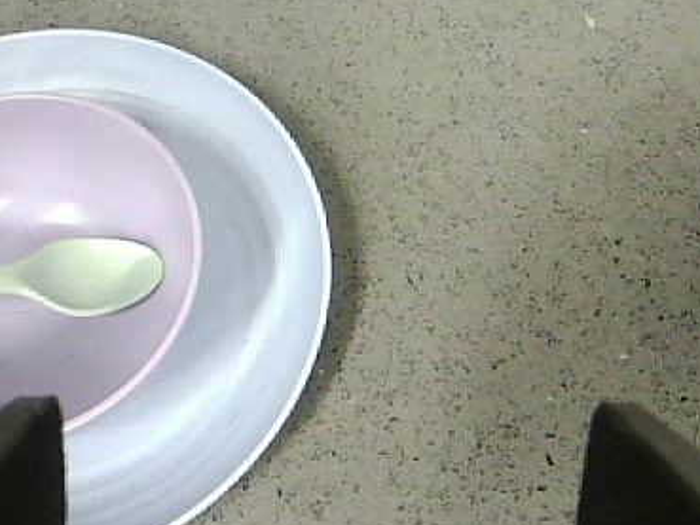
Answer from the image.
> Suppose the lens faces north horizontally: is the bowl at <4, 177> more to the east or west of the image centre?
West
> Would a rule saying the gripper must be to the right of the spoon at <86, 277>, in the camera's view, be satisfied?
Yes
> To move the spoon at <86, 277> away from the middle of the image, do I slide it left or right?
Left
> Suppose you trimmed away the left half of the picture. Would most of the bowl at <4, 177> remain?
No
